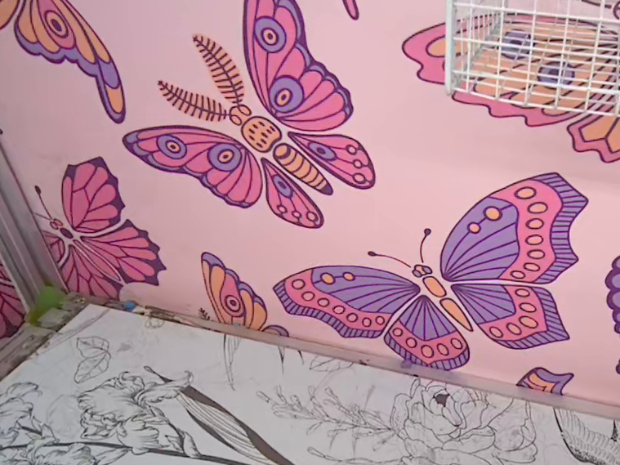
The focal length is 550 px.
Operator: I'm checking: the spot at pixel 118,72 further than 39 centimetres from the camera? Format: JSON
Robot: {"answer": true}
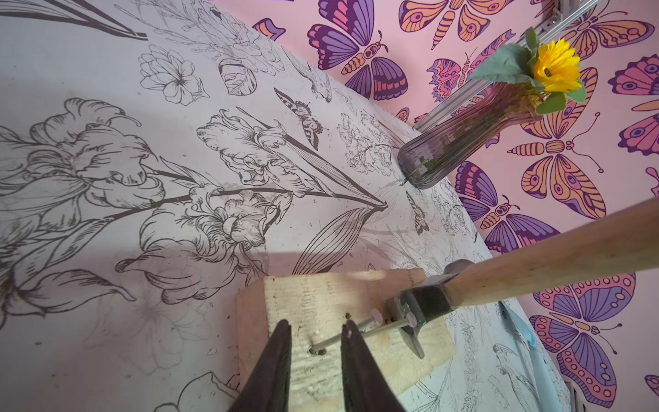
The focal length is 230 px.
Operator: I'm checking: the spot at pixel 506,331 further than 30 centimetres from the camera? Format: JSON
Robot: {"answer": true}
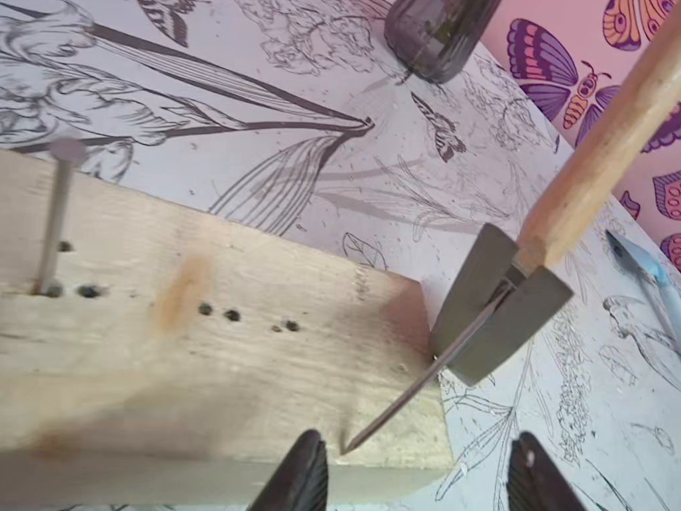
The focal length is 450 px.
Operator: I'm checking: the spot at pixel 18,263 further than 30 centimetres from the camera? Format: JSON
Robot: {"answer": false}
